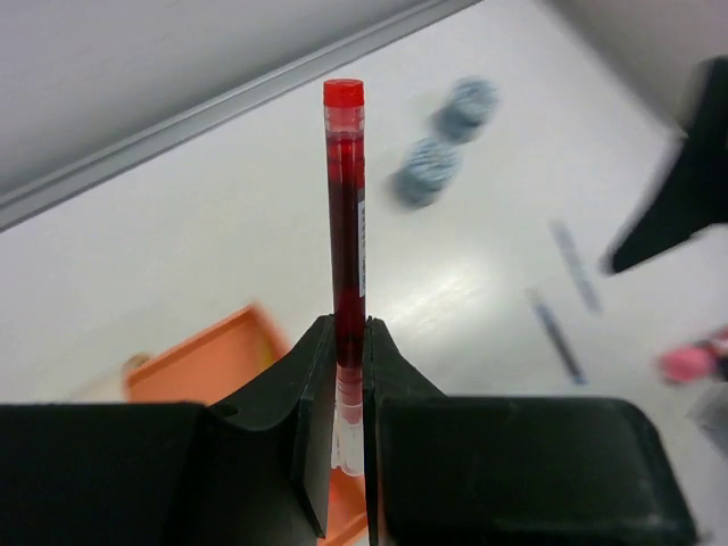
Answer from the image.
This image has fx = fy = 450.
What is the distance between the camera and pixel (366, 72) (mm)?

That's 683 mm.

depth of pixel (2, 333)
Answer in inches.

It's about 19.7 in away.

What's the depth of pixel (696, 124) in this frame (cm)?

The depth is 23.9 cm.

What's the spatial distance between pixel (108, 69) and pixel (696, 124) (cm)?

Roughly 56.4 cm.

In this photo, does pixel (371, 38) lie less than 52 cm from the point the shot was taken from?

no

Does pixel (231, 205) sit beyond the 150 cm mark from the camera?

no

